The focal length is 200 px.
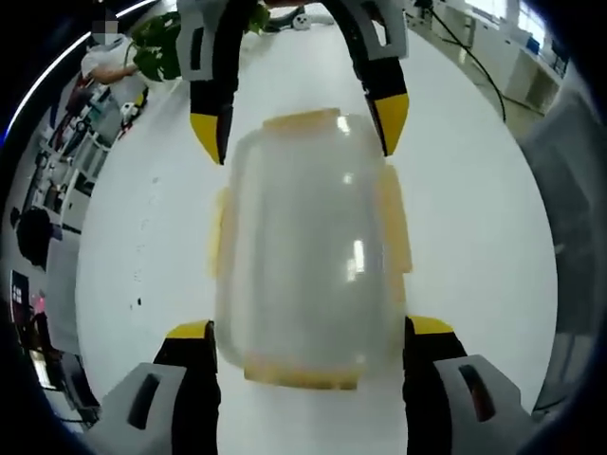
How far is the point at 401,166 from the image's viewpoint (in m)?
0.188

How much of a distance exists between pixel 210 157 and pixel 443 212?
0.300 metres

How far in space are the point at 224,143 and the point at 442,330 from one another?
0.586ft

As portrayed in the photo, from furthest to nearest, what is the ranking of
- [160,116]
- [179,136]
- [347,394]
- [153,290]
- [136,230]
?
[160,116] → [179,136] → [136,230] → [153,290] → [347,394]

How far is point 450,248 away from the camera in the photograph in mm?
153

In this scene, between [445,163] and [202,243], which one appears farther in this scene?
[202,243]

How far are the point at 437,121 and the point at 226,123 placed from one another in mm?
248

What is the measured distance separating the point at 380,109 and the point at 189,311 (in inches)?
10.27

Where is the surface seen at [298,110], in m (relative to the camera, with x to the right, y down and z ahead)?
(-0.014, -0.164, 0.243)

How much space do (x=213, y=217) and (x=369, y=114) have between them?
22.9 cm

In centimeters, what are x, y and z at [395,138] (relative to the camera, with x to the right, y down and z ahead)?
(5.6, -5.9, 11.4)

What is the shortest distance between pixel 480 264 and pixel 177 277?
1.100ft

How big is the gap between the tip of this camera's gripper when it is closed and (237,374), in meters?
0.126

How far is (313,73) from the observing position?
27.2 cm

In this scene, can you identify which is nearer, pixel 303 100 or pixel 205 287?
pixel 205 287

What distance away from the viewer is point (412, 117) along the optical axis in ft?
0.671

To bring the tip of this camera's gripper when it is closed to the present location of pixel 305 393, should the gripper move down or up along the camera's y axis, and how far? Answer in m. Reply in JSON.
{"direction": "down", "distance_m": 0.101}

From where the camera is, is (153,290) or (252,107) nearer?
(153,290)

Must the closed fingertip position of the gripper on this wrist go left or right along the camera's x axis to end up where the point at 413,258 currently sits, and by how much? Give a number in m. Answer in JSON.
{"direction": "right", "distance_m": 0.095}

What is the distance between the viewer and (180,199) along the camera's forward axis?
0.794ft

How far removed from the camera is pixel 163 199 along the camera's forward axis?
0.834 feet

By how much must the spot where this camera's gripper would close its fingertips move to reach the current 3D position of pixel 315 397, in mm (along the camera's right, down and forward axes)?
(9, 104, 12)

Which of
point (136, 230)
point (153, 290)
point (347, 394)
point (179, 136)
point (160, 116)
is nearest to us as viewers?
point (347, 394)

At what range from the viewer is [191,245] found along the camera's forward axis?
0.701 ft

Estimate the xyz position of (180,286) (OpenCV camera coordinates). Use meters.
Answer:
(-0.154, 0.069, 0.201)

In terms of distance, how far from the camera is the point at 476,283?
0.136m

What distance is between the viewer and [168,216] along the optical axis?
239 mm
